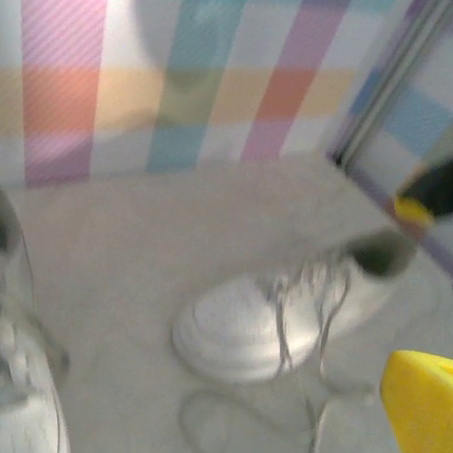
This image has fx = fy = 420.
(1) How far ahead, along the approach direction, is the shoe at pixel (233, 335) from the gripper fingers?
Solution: 24.3 centimeters
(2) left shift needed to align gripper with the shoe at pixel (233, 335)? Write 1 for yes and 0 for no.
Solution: 0
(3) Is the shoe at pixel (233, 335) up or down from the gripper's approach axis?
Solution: down
